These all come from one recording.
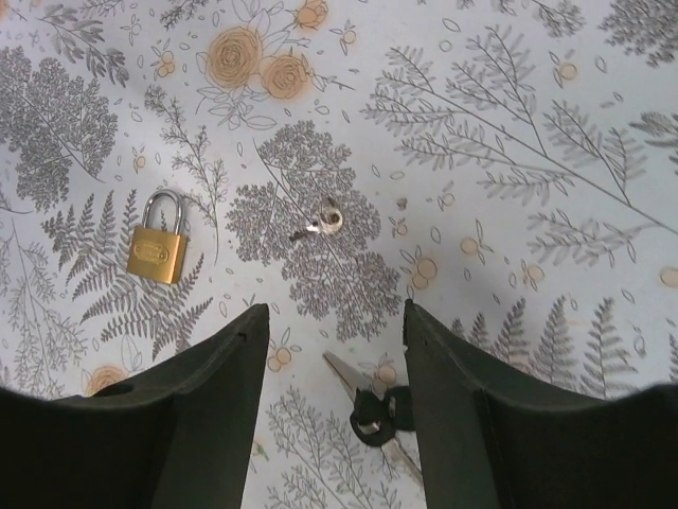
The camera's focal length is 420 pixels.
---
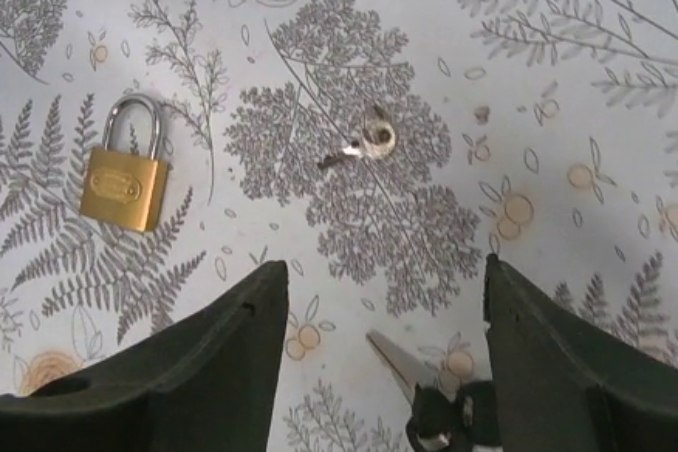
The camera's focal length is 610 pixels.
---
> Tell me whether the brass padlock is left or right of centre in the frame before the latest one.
Left.
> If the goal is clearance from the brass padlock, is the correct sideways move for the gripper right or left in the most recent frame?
Right.
